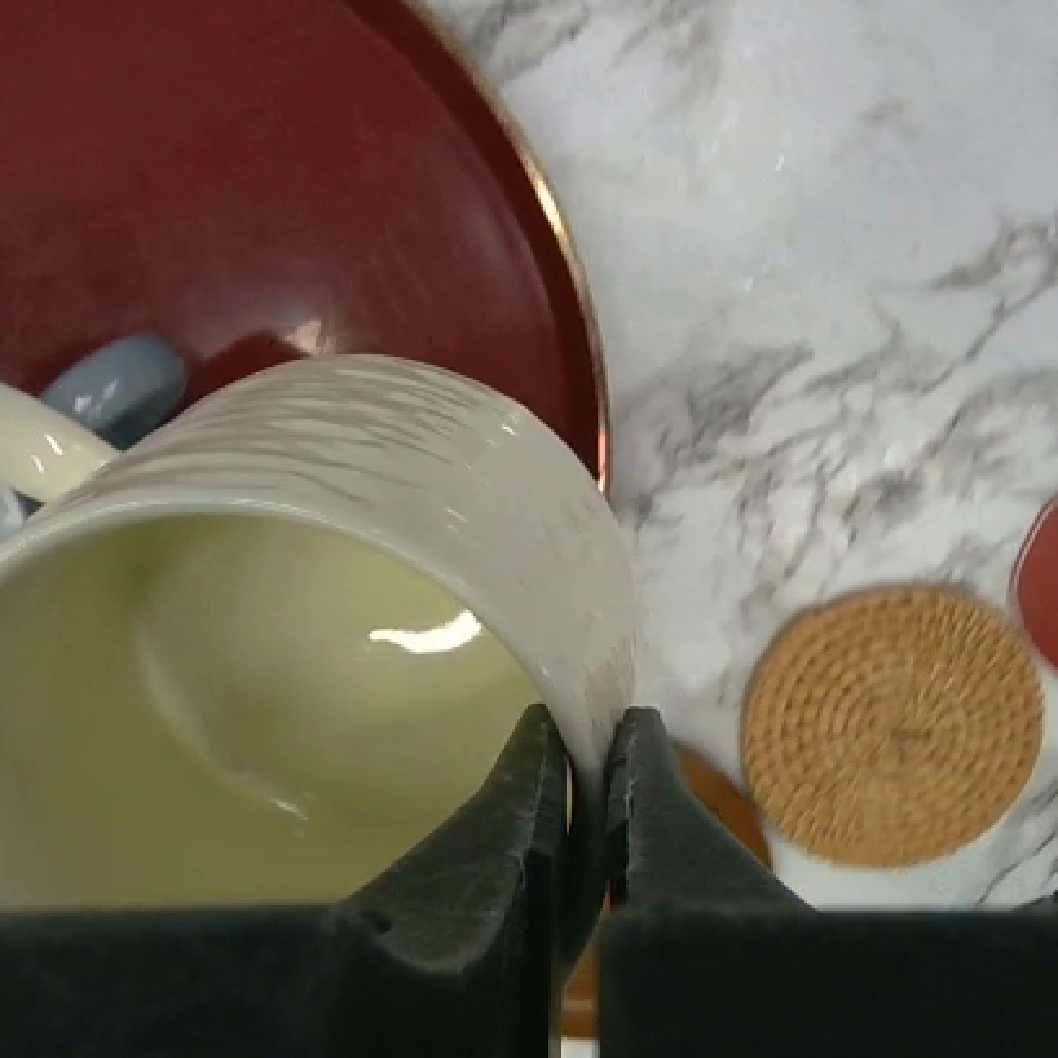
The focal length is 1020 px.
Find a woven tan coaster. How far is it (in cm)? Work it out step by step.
Pixel: (893, 699)
Edges: (743, 725), (1041, 725)
Size in pixels = 1041 - 743 = 298 px
True size ≈ 9.9 cm
Distance = focal length * true size / size in pixels = 1020 * 9.9 / 298 = 33.9 cm
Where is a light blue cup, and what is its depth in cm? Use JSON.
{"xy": [125, 386], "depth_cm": 21.5}
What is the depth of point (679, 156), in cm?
28.1
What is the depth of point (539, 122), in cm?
27.5
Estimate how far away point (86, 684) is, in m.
0.155
